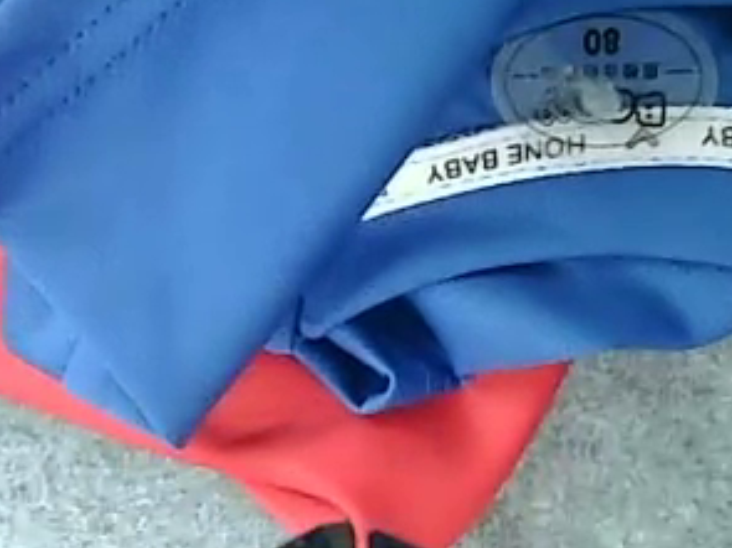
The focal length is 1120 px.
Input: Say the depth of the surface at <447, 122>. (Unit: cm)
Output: 18.6
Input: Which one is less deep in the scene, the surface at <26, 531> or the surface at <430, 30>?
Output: surface at <430, 30>
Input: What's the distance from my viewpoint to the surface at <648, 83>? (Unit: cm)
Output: 18.7
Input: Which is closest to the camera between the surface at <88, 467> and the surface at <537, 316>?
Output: surface at <537, 316>
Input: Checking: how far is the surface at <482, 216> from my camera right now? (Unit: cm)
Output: 19.2
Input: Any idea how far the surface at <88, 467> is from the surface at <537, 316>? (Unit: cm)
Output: 10.4
